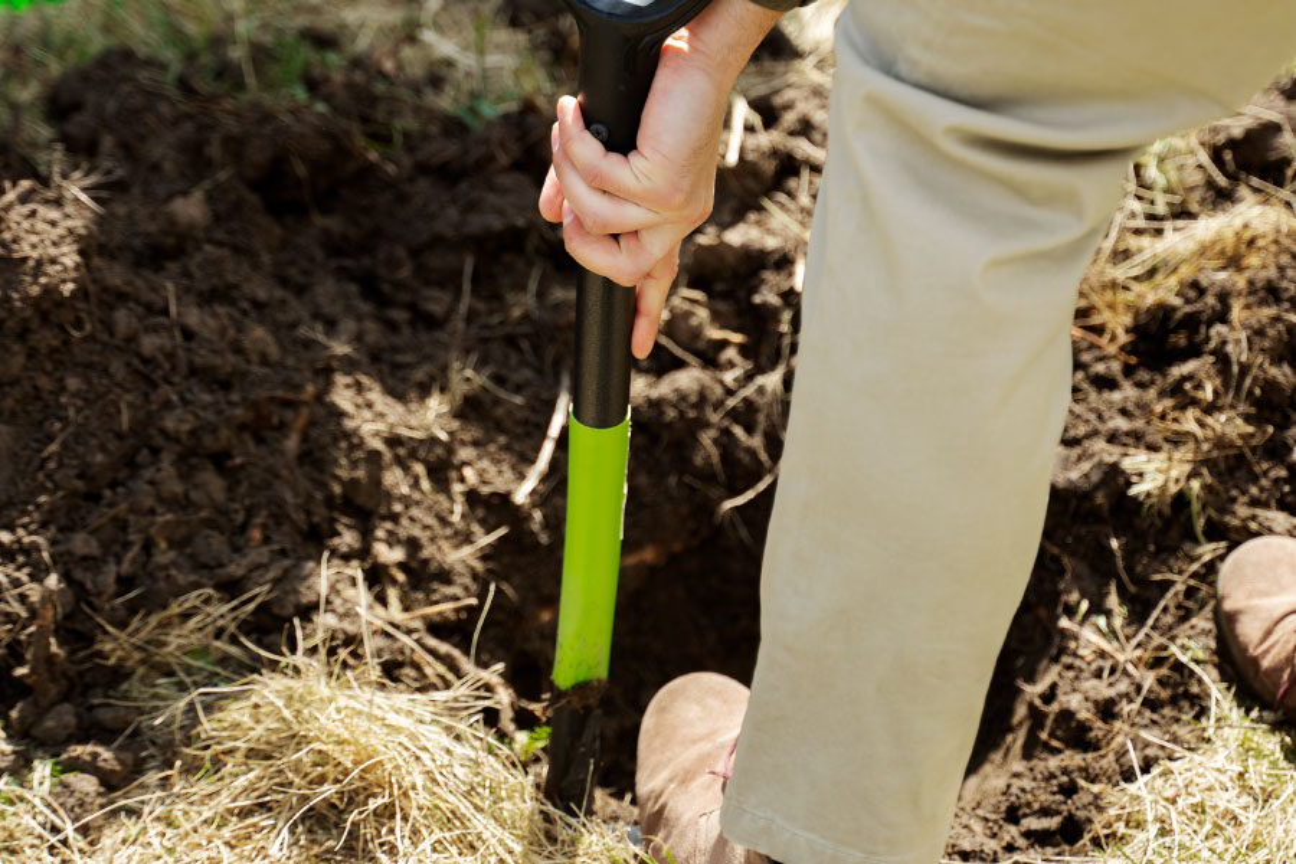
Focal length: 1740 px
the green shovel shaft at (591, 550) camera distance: 98.9 cm
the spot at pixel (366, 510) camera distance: 112.9 cm
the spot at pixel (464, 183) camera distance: 127.0 cm
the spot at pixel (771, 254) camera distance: 124.1 cm
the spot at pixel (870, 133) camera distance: 75.5 cm
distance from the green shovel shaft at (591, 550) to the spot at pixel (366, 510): 20.6 cm
